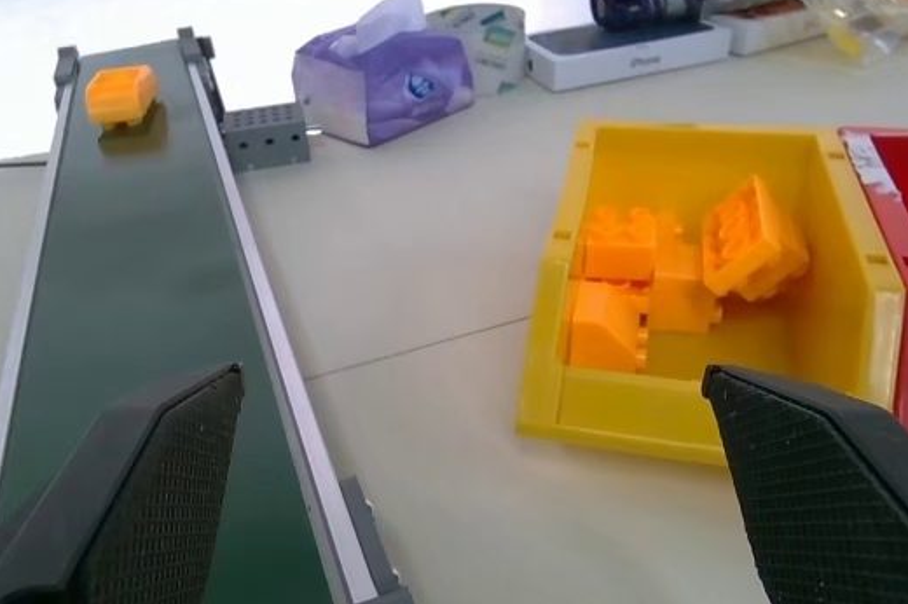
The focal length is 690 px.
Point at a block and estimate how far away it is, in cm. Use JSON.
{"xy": [119, 91], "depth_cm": 42.6}
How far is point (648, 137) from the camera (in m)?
0.336
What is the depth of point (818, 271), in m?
0.279
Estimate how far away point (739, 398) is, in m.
0.095
